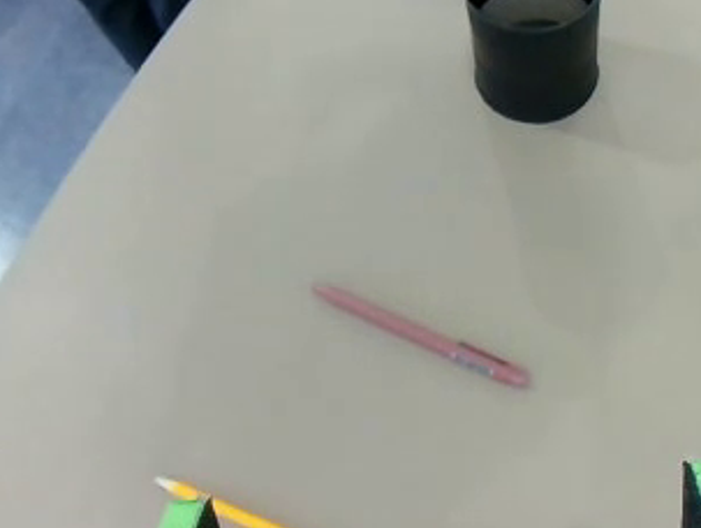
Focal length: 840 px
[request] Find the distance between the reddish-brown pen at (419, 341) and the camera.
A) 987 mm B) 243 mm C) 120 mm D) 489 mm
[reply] D) 489 mm
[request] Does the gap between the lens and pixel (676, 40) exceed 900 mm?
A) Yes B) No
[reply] B) No
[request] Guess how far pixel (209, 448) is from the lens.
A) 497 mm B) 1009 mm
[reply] A) 497 mm
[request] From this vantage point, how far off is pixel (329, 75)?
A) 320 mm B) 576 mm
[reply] B) 576 mm
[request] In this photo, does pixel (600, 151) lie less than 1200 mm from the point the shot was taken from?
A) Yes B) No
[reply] A) Yes
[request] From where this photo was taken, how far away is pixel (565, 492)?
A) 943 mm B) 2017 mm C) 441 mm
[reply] C) 441 mm
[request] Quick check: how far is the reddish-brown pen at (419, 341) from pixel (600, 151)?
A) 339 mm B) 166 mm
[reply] B) 166 mm
